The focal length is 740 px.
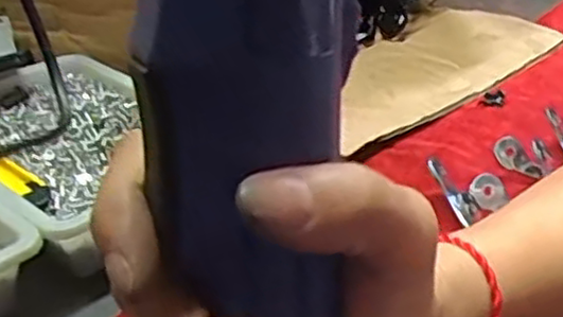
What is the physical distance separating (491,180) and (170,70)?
0.360m

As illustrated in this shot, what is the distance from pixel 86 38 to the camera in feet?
1.991

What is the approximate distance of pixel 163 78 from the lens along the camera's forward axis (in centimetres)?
16.4

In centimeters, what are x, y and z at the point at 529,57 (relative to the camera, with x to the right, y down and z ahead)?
(24.2, -9.9, 70.4)

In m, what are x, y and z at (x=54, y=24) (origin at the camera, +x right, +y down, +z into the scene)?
(-0.176, -0.105, 0.605)

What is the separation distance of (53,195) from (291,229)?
1.101 ft

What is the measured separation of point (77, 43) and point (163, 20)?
0.480 meters

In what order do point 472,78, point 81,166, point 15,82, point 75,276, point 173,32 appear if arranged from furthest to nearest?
1. point 472,78
2. point 15,82
3. point 81,166
4. point 75,276
5. point 173,32

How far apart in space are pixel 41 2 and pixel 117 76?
8.8 centimetres

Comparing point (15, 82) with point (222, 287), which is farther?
point (15, 82)

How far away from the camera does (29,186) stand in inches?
18.25

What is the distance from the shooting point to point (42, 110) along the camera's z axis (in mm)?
555

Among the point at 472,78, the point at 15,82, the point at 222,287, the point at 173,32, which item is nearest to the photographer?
the point at 173,32

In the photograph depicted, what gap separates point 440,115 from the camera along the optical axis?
60.4 cm

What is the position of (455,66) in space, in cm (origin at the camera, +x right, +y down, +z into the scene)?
(16.6, -8.8, 69.5)

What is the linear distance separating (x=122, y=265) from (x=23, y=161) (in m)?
0.370

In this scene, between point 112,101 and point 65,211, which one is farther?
point 112,101

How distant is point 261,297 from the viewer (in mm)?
187

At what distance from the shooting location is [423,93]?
0.631 metres

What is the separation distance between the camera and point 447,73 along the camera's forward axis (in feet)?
2.223

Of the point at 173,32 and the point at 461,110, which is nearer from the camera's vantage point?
the point at 173,32

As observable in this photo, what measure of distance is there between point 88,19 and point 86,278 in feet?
0.758

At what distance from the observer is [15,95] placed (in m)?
0.566
